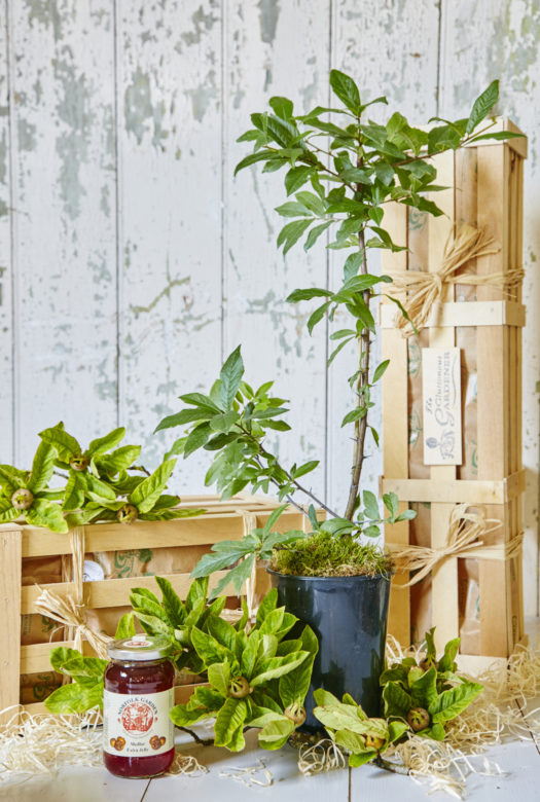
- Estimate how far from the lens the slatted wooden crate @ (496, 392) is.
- About 137 centimeters
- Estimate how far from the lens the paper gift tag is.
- About 139 centimeters
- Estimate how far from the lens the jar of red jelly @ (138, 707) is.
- About 113 centimeters
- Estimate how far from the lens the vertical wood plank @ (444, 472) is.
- About 139 centimeters
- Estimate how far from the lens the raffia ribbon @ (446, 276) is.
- About 137 centimeters
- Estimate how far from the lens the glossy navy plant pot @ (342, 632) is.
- About 121 centimeters
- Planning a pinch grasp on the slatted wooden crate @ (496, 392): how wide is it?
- About 16 centimeters
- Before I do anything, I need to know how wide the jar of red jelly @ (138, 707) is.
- About 6 centimeters
